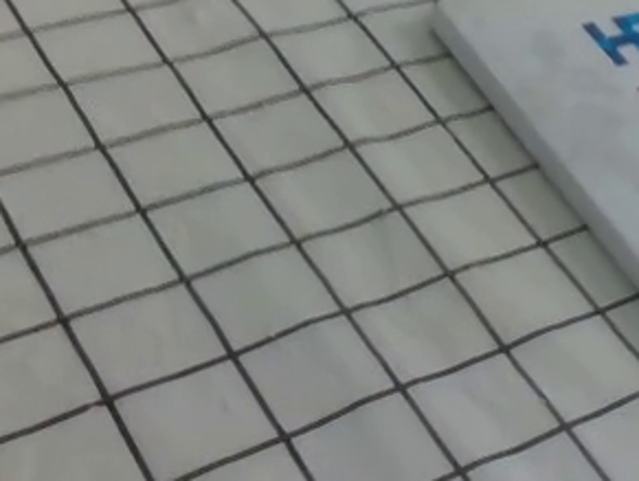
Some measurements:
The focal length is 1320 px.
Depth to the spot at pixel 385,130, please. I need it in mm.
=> The range from the camera to the spot at pixel 385,130 is 592 mm.
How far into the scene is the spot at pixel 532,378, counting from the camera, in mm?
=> The depth of the spot at pixel 532,378 is 506 mm.
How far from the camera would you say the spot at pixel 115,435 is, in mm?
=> The camera sees the spot at pixel 115,435 at a depth of 466 mm.
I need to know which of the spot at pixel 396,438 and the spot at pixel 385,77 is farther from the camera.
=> In this photo, of the spot at pixel 396,438 and the spot at pixel 385,77, the more distant one is the spot at pixel 385,77.
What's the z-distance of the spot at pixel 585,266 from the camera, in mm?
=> In this image, the depth of the spot at pixel 585,266 is roughly 546 mm.
